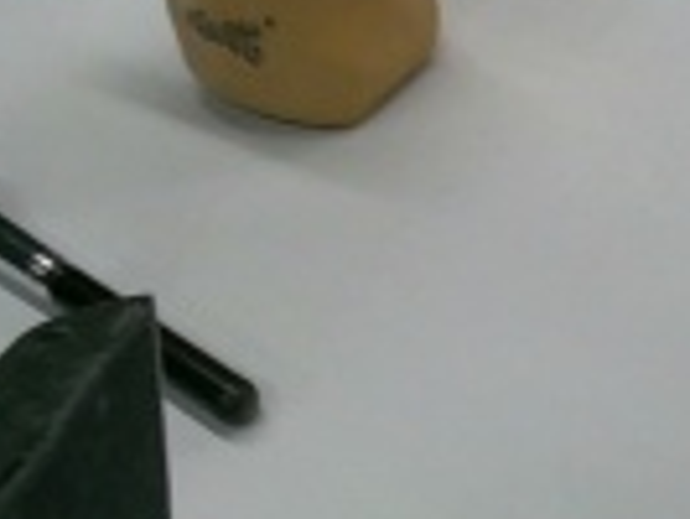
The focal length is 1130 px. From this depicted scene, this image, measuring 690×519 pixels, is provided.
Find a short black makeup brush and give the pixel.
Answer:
(12,246)

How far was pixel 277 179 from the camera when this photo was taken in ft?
1.100

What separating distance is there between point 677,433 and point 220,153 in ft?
0.563

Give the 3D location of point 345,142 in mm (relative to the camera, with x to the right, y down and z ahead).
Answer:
(1, -35, 342)

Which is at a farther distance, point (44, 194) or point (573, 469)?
point (44, 194)

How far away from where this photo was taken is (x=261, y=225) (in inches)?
12.58

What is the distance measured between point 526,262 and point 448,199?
34mm

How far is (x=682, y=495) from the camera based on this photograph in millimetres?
226

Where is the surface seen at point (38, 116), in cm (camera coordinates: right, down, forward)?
(-10.1, -4.7, 38.7)

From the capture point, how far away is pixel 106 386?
0.089m

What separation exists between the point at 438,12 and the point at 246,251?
0.104 m

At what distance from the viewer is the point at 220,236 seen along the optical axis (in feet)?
1.047

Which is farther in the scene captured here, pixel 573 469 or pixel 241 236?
pixel 241 236

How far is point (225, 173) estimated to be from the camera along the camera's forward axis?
34.2cm

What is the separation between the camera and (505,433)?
0.247 m

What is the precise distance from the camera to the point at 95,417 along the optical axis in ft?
0.282

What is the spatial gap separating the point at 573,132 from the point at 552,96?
0.066 ft

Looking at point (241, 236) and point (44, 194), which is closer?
point (241, 236)
